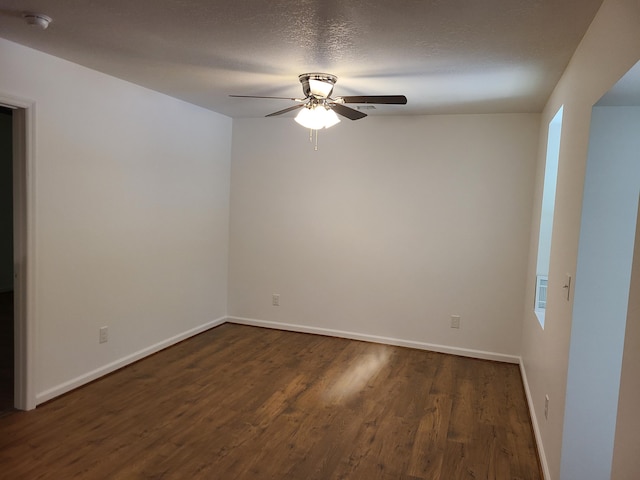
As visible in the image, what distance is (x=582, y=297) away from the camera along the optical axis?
196 cm

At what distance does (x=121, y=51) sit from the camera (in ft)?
9.34

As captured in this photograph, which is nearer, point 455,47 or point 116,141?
point 455,47

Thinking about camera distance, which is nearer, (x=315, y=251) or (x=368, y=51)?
(x=368, y=51)

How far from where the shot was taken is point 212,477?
2.40 m

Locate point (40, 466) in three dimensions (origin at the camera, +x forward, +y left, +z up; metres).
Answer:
(2.42, 1.47, -1.19)

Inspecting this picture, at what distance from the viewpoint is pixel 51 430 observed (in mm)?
2779

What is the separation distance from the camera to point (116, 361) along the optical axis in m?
3.75

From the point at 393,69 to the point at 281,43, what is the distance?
80 cm

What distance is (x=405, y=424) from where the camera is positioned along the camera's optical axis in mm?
3059

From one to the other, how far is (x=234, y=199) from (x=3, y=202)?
11.8 ft

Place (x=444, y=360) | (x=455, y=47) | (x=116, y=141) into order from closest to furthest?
(x=455, y=47)
(x=116, y=141)
(x=444, y=360)

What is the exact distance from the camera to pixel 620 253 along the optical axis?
1.91 meters

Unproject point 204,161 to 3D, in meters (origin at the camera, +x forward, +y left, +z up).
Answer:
(4.73, 1.19, 0.81)

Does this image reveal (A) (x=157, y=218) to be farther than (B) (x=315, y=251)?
No

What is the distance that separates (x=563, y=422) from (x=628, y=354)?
0.91 meters

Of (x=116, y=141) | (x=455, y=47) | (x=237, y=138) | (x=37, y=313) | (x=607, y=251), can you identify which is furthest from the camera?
(x=237, y=138)

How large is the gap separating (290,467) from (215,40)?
2.39m

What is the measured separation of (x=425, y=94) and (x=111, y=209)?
262 centimetres

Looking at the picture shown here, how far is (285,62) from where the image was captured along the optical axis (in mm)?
2904

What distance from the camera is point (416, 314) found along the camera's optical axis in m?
4.64

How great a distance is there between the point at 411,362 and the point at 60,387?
2.86m

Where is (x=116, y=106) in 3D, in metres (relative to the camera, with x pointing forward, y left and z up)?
(3.57, 1.58, 1.04)
